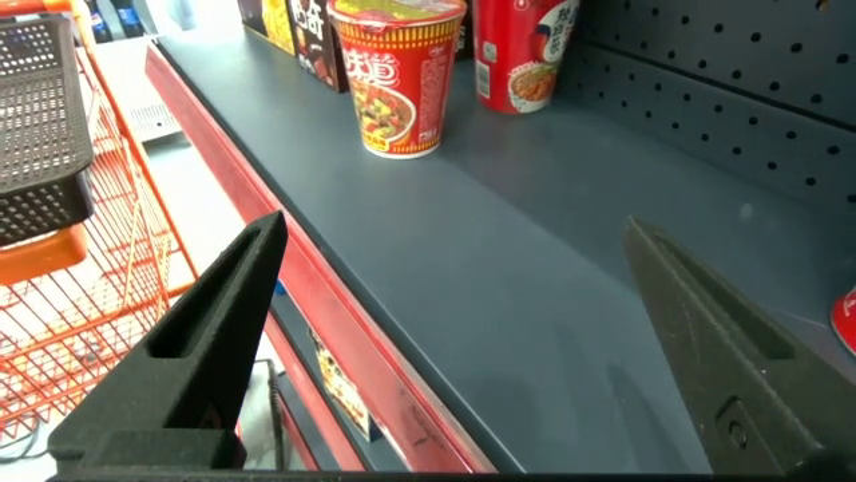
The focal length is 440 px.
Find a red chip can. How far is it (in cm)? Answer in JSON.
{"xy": [522, 27], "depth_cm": 36.8}
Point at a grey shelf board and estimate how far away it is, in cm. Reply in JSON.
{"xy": [464, 234], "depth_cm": 30.7}
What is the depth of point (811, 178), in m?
0.321
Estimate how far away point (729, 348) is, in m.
0.080
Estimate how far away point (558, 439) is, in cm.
21.3
